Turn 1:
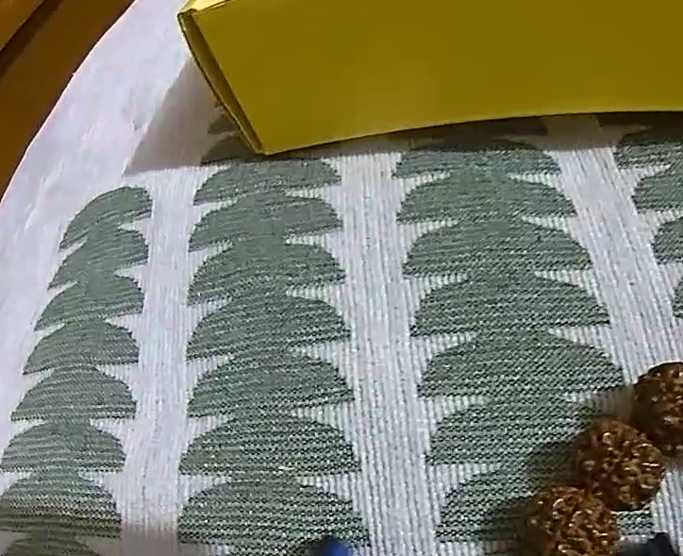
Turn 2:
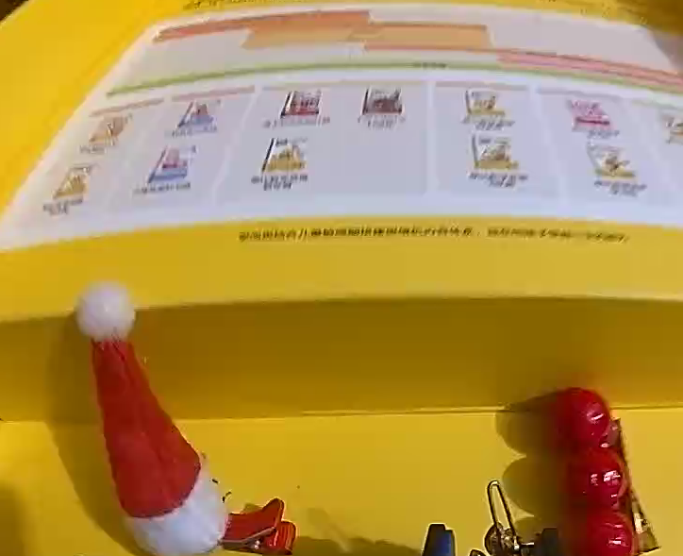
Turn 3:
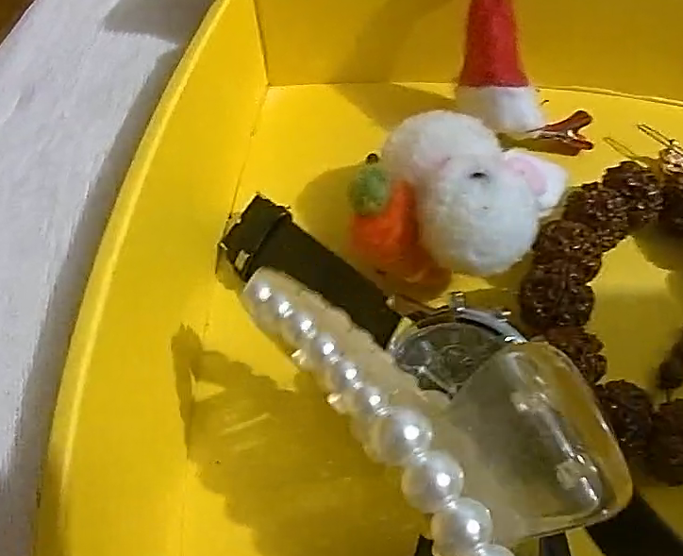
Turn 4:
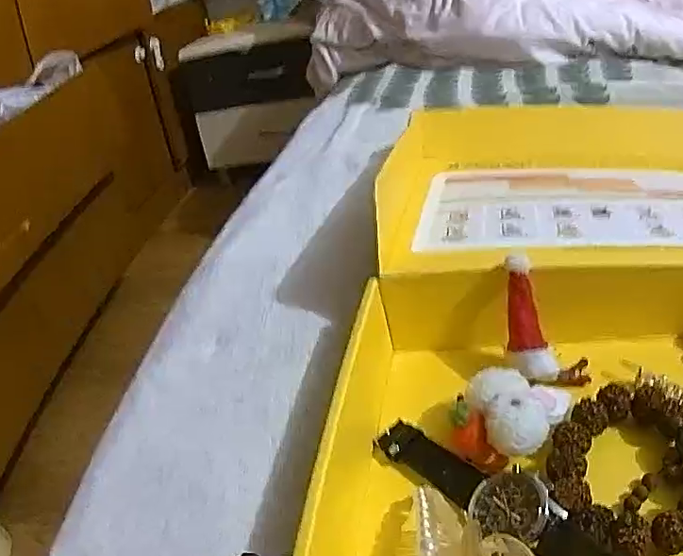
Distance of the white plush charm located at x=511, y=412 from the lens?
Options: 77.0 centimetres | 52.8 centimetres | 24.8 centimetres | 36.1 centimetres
24.8 centimetres
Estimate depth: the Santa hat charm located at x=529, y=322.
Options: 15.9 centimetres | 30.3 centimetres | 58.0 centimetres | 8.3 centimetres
30.3 centimetres
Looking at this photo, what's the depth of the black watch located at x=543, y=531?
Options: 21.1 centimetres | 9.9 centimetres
21.1 centimetres
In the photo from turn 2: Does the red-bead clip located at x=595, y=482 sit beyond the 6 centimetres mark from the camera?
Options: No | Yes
Yes
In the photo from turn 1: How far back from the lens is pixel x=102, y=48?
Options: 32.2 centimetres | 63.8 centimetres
32.2 centimetres
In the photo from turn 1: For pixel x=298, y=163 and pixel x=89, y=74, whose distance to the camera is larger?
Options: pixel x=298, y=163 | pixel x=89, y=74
pixel x=89, y=74
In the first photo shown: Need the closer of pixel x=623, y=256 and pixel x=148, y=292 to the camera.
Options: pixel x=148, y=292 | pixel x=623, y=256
pixel x=623, y=256
